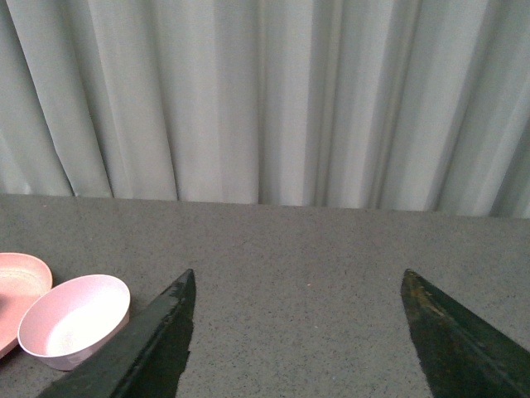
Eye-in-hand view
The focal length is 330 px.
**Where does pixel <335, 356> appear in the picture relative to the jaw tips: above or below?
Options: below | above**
below

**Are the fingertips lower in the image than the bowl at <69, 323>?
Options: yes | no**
no

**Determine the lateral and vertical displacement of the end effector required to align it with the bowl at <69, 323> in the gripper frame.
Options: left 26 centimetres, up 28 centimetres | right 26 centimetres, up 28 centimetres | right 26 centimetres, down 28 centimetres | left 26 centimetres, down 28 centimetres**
left 26 centimetres, down 28 centimetres

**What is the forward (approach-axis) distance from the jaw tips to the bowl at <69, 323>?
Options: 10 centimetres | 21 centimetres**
21 centimetres

